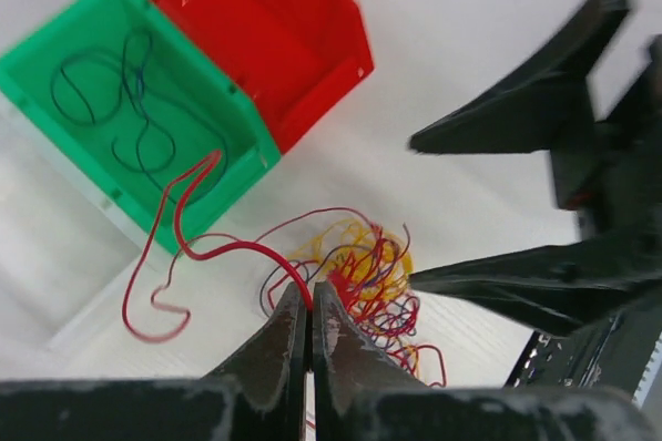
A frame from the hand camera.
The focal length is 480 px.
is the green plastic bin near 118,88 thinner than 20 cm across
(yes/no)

Yes

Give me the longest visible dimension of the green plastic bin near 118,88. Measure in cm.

close to 18 cm

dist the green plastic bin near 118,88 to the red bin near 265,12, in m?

Around 0.15 m.

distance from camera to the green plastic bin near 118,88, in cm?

Roughly 41 cm.

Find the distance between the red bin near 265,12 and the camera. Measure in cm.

Maybe 45 cm.

